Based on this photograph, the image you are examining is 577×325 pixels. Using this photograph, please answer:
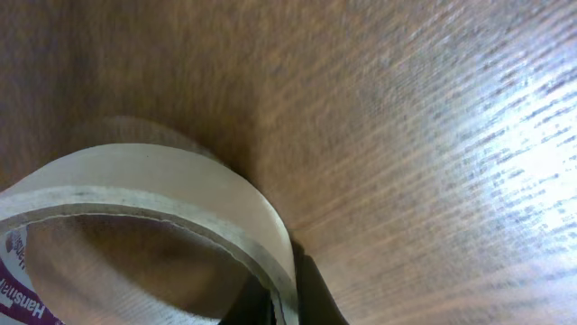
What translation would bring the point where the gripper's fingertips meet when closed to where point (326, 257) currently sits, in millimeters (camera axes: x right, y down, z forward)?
(14, -3, 1)

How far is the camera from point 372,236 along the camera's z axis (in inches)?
3.57

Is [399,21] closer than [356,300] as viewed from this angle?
Yes

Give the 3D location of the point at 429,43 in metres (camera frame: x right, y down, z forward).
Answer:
(0.033, -0.027, 0.067)

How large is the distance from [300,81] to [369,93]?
1.7cm

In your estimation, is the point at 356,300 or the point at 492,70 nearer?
the point at 492,70

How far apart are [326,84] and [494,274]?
0.08 meters

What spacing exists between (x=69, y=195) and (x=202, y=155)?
33mm

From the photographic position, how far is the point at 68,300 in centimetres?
11.8

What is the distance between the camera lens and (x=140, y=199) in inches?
2.50

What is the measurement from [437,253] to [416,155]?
3.5 centimetres

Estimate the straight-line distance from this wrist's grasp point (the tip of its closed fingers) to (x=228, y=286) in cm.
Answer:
2.5

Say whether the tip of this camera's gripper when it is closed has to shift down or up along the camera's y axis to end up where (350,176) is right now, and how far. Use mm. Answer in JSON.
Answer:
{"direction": "up", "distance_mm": 31}

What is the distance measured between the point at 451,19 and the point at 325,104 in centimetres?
3.3

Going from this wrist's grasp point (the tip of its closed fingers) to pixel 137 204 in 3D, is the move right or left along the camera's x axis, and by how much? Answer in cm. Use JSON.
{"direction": "left", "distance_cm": 3.2}

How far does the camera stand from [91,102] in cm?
8.2

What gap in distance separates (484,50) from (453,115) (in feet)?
0.05

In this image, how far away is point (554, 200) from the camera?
8.0cm

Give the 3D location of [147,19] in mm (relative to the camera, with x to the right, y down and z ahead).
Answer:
(-34, -35, 71)

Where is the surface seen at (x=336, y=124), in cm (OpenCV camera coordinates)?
(1.3, -1.0, 7.7)

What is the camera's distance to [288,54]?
71 millimetres

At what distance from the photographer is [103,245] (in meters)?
0.10

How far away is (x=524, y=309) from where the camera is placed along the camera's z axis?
97 mm

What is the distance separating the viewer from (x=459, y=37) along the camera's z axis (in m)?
0.07
